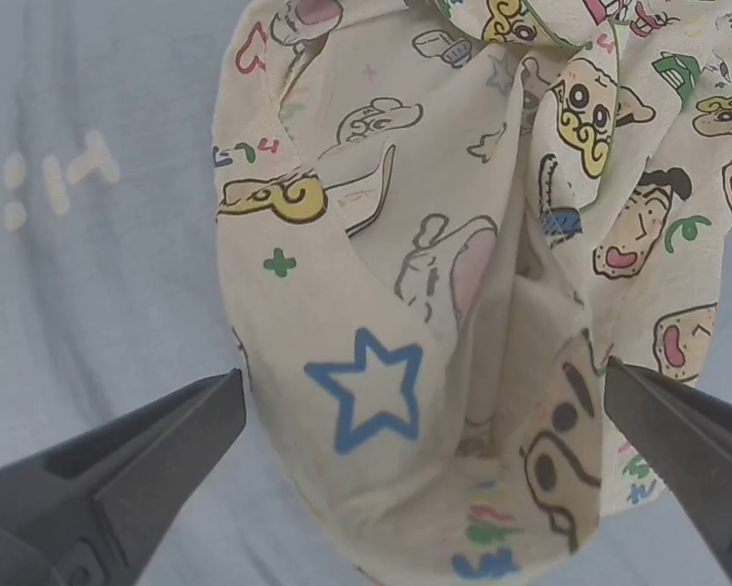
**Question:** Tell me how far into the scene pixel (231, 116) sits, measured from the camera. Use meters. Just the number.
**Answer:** 0.145

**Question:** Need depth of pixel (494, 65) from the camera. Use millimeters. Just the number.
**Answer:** 141

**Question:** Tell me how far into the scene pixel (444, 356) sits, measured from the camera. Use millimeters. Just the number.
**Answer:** 88

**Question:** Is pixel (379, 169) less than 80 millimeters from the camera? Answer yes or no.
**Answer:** no

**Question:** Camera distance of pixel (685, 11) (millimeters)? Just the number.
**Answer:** 195

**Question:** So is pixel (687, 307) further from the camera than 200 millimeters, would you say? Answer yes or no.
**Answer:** no

